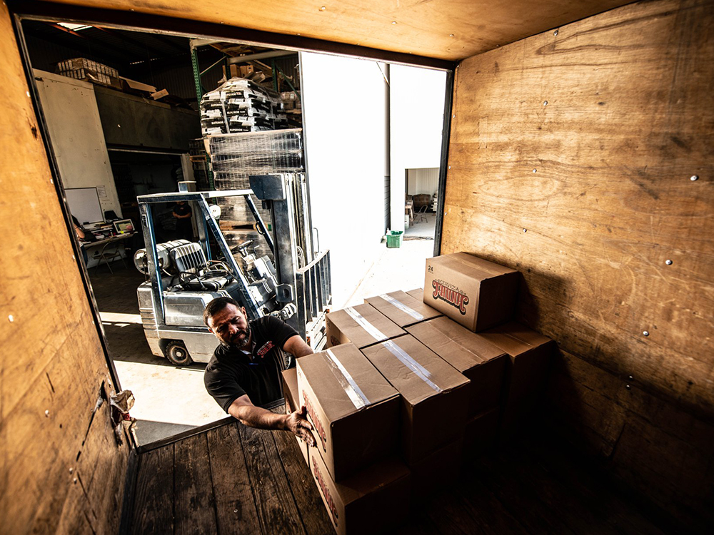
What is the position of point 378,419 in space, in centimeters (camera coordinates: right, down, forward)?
(9, 67, 139)

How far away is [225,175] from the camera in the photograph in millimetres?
5703

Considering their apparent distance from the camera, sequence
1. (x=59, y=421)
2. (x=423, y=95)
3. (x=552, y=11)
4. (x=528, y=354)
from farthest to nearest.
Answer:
(x=423, y=95) > (x=528, y=354) > (x=552, y=11) > (x=59, y=421)

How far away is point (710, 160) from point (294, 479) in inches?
95.0

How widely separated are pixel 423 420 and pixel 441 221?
1.63 m

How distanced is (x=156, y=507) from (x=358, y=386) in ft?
4.31

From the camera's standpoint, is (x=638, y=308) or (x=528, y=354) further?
(x=528, y=354)

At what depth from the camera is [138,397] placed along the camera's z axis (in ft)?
13.4

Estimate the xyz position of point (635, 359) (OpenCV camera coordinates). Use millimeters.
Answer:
(1330, 442, 1500)

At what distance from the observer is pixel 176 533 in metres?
1.55

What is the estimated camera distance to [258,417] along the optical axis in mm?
1905

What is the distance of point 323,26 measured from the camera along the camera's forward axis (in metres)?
1.53

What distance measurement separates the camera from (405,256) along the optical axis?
8891 mm

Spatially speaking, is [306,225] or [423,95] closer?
[306,225]

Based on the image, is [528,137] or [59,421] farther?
[528,137]

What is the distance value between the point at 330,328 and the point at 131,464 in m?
1.40

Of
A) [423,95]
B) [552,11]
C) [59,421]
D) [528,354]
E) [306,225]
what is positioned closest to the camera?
[59,421]

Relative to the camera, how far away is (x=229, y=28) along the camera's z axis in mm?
1526

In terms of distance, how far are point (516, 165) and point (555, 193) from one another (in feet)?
0.99

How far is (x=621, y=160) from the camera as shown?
1.42 m

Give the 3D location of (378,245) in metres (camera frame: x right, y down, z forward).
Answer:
(0.65, -0.67, 9.70)

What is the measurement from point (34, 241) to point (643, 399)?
2726mm

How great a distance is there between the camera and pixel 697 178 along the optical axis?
1.21 m
